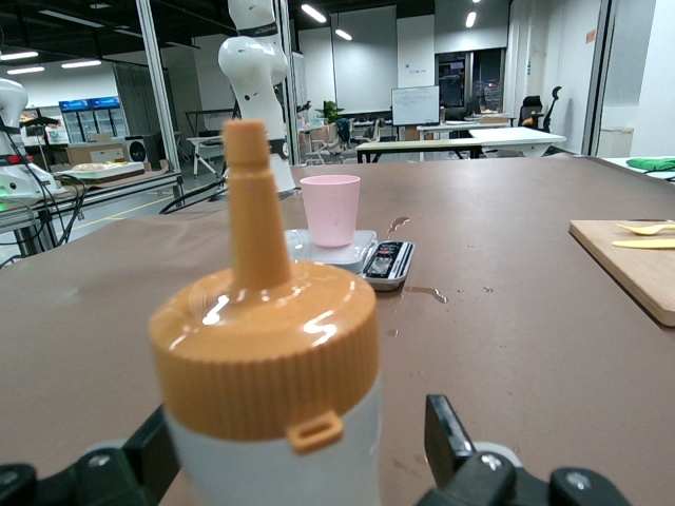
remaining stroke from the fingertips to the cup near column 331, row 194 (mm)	337
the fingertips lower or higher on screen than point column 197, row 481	higher
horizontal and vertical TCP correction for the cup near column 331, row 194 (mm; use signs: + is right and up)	+4, +93
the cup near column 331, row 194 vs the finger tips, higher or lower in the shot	higher
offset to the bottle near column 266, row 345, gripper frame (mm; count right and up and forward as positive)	-3, +55, -88
